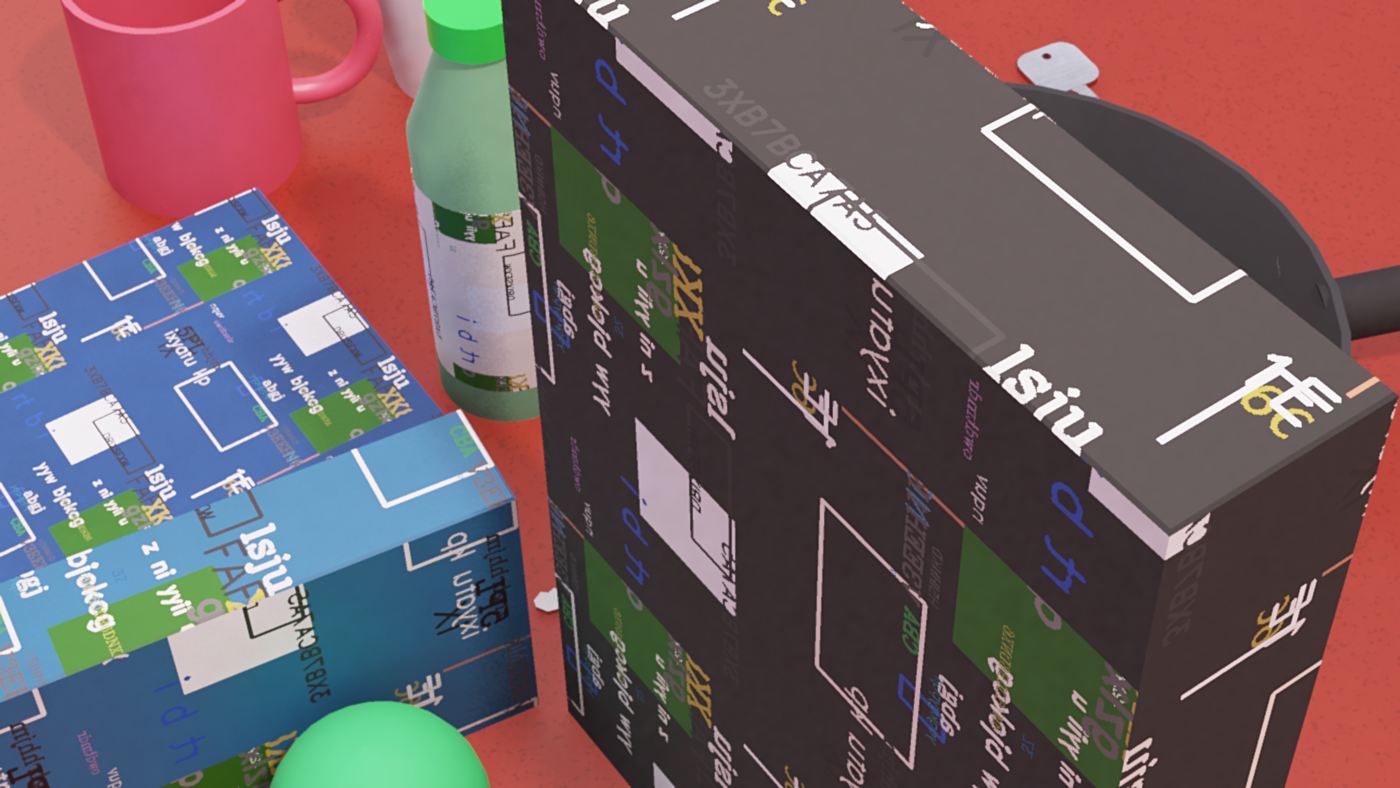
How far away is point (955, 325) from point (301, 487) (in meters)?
0.28

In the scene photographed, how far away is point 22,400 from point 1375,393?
0.51 metres

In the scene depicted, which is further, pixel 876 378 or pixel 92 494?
pixel 92 494

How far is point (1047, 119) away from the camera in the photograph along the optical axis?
1.533 feet

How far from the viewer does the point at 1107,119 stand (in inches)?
33.45

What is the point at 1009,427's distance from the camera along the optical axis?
42.4 cm

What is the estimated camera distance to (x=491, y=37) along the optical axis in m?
0.70

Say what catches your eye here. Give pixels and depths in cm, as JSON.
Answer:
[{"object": "bottle", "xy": [472, 214], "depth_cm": 74.1}]

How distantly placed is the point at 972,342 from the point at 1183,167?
0.44m

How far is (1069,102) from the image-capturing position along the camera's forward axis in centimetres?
85.3

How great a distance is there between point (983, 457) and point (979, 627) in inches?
1.85

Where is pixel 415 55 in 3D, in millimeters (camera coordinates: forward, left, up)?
(903, 108, 128)

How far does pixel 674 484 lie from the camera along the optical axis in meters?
0.57

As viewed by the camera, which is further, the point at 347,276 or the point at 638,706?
the point at 347,276

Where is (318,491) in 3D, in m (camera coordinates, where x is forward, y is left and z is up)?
(0.660, 0.106, -0.027)

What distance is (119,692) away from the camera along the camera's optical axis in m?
0.63

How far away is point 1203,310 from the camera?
0.43 m

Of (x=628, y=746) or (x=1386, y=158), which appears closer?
(x=628, y=746)
